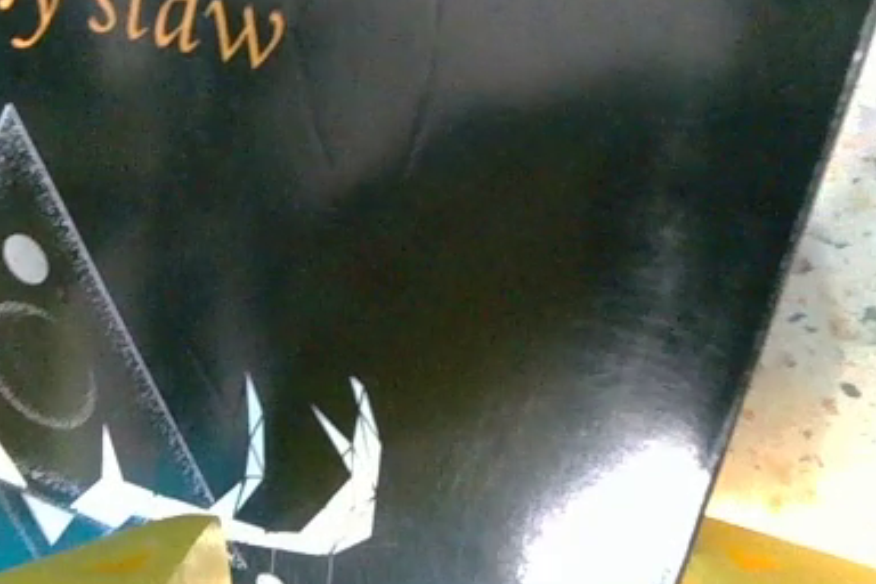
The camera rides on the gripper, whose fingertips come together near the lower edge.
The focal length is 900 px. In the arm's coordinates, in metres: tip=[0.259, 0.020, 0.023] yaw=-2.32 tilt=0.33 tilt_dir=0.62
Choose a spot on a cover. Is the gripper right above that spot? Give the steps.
Cover: at (370, 128)
Where the gripper would land: (431, 557)
Gap right in the picture: about -0.004 m
Gap up in the picture: about 0.047 m
Picture right, in the arm's axes = (cos(yaw), sin(yaw)) = (cos(-2.32), sin(-2.32)) = (-0.681, -0.732)
Picture up, in the arm's axes = (-sin(yaw), cos(yaw)) = (0.732, -0.681)
Move = gap right * picture right + gap up * picture up = -0.004 * (-0.681, -0.732) + 0.047 * (0.732, -0.681) = (0.037, -0.029) m
New position = tip + move = (0.259, 0.020) + (0.037, -0.029) = (0.296, -0.009) m
Length of the move = sqrt(0.037^2 + (-0.029)^2) = 0.047 m
Lined up (within 0.02 m)? 0.047 >= 0.02, so no
